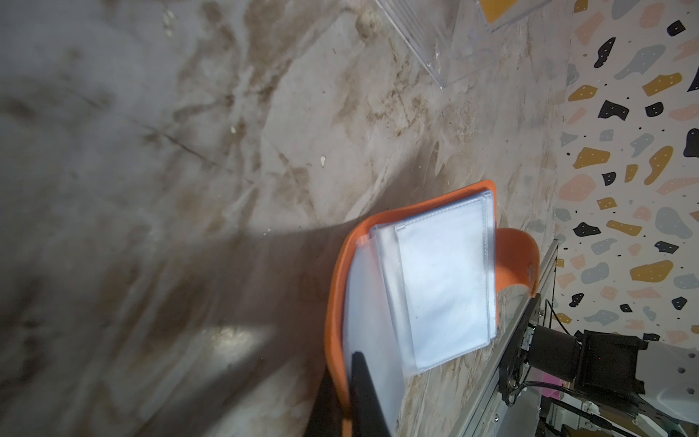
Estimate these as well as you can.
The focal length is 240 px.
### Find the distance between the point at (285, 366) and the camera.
Around 10.3 centimetres.

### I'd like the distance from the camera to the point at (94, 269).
Around 6.1 centimetres.

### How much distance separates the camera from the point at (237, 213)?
Around 8.3 centimetres.

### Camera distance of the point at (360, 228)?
Around 11.8 centimetres.

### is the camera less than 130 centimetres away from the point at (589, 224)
Yes.

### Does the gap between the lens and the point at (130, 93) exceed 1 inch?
Yes.

